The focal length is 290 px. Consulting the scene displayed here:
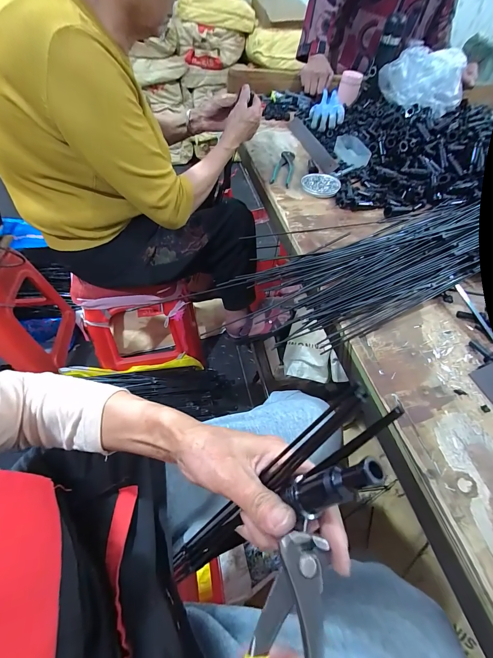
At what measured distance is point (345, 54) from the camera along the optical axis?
1.000 metres

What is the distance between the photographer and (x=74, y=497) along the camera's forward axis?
0.340 meters

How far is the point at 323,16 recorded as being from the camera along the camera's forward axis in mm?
882

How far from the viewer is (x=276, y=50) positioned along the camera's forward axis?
155.1cm

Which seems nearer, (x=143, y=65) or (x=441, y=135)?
(x=441, y=135)

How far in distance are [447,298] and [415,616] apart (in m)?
0.418

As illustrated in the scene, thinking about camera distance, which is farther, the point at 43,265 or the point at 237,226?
the point at 43,265

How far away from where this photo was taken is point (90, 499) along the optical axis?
0.342m

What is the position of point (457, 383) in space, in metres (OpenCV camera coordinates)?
(0.285, 0.074, 0.388)

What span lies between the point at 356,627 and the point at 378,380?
10.13 inches

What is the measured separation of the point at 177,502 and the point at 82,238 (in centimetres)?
57.7

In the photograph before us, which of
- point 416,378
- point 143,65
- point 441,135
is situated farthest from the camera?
point 143,65

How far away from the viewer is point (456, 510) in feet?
0.973

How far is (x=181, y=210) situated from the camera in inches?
24.50

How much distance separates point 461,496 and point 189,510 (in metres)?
0.311

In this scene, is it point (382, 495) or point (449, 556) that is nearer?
point (449, 556)

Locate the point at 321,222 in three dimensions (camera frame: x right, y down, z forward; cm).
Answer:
(15.3, -21.7, 58.7)

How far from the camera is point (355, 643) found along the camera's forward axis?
0.909 feet

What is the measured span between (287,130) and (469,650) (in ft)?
4.701

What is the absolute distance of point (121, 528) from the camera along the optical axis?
1.060 ft

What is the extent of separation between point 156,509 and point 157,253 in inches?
21.37

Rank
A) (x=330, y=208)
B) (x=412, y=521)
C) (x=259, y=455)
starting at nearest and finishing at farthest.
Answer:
(x=259, y=455) < (x=330, y=208) < (x=412, y=521)

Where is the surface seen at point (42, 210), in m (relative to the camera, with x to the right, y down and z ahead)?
(-0.423, -0.244, 0.597)
